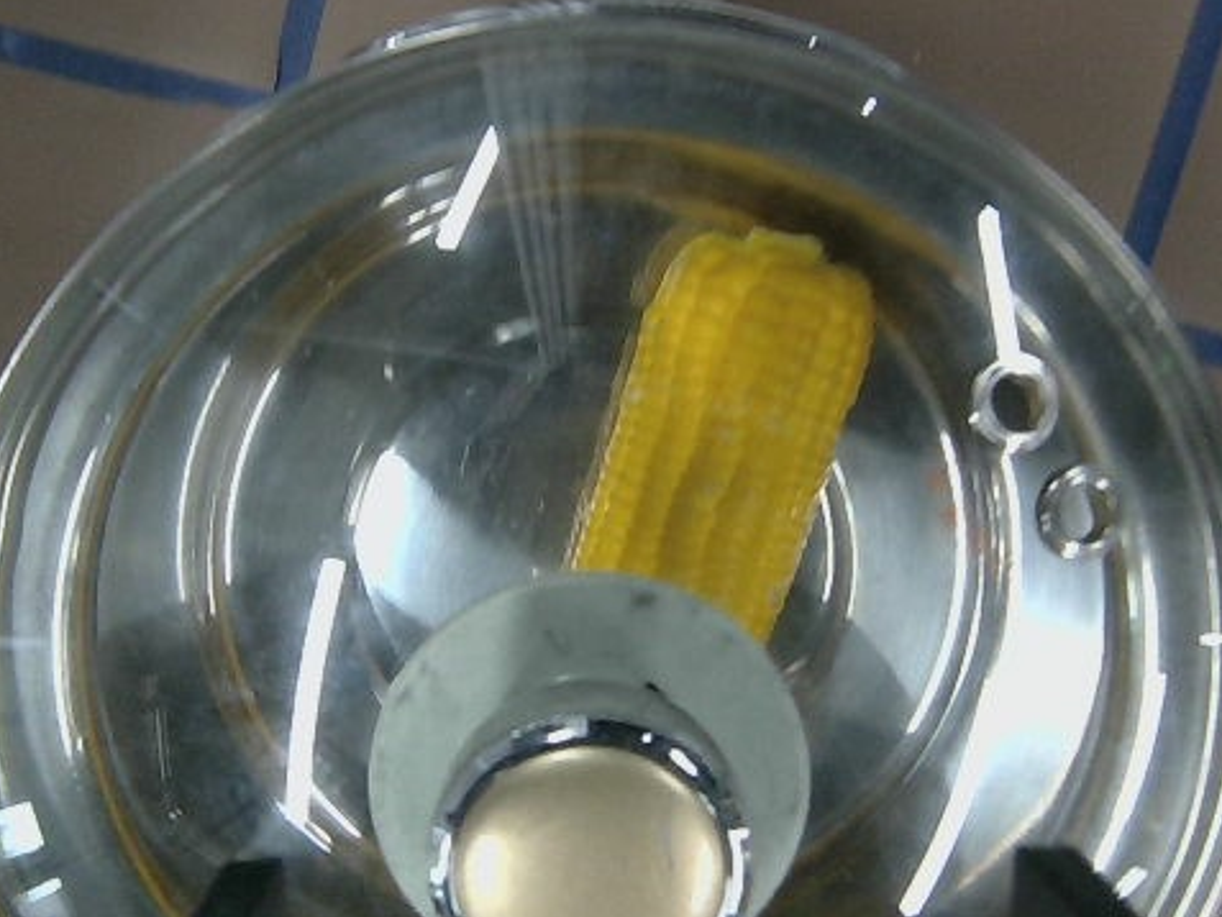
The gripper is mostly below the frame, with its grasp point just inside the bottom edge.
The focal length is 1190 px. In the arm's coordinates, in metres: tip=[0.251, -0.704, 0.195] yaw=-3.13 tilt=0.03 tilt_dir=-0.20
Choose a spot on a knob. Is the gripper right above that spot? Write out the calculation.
Knob: at (587, 872)
Where the gripper would land: (641, 874)
Gap right in the image ~ -0.007 m
Gap up in the image ~ 0.001 m
Image right, in the arm's axes = (cos(yaw), sin(yaw)) = (cos(-3.13), sin(-3.13)) = (-1.000, -0.012)
Image up, in the arm's axes = (-sin(yaw), cos(yaw)) = (0.012, -1.000)
Move = gap right * image right + gap up * image up = -0.007 * (-1.000, -0.012) + 0.001 * (0.012, -1.000) = (0.007, -0.001) m
Target = tip + move = (0.251, -0.704) + (0.007, -0.001) = (0.258, -0.705) m
Distance to move = sqrt(0.007**2 + (-0.001)**2) = 0.007 m
Lined up (within 0.02 m)? 0.007 < 0.02, so yes
